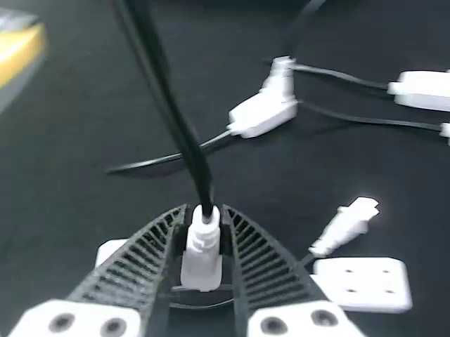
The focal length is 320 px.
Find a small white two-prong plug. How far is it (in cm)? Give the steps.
Pixel: (200, 249)
Edge pixels: (185, 248), (219, 248)
Span in pixels = 219 - 185 = 34 px
Physical span ≈ 1.3 cm
Depth = focal length · physical span / span in pixels = 320 · 1.3 / 34 = 12.2 cm
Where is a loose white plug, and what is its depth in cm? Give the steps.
Pixel: (349, 218)
Edge pixels: (312, 243), (377, 204)
Span in pixels = √((377 - 312)² + (243 - 204)²) = 76 px
Physical span ≈ 5.6 cm
Depth = focal length · physical span / span in pixels = 320 · 5.6 / 76 = 23.6 cm
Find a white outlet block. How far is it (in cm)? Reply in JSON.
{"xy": [362, 282], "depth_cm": 19.4}
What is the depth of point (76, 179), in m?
0.299
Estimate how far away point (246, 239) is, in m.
0.107
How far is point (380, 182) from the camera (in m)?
0.242
